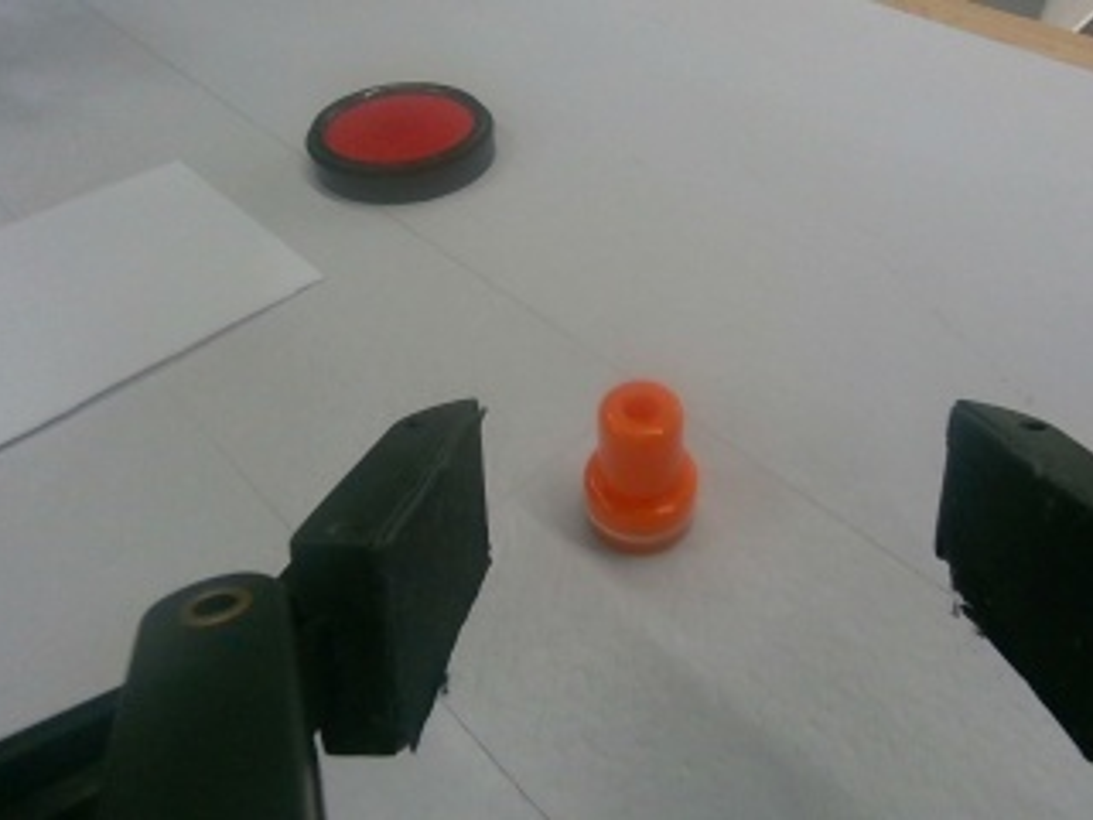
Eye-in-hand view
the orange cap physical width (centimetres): 2.4
